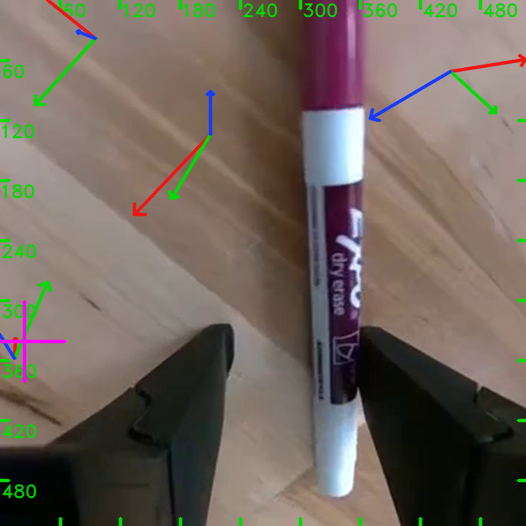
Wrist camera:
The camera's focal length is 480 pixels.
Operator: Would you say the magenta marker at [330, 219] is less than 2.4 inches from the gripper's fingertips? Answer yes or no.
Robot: Yes
